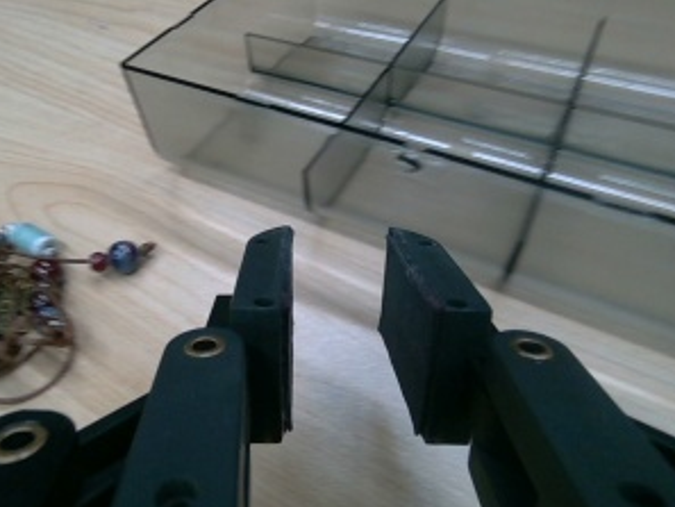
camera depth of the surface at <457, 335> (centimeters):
7.4
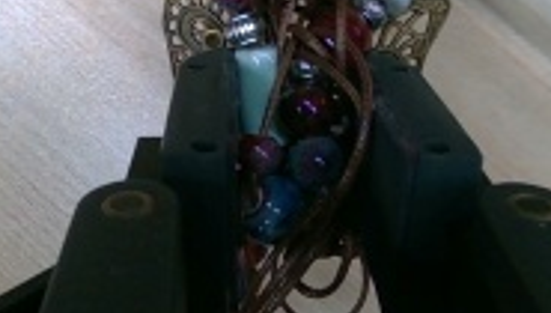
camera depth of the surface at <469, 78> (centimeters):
14.4
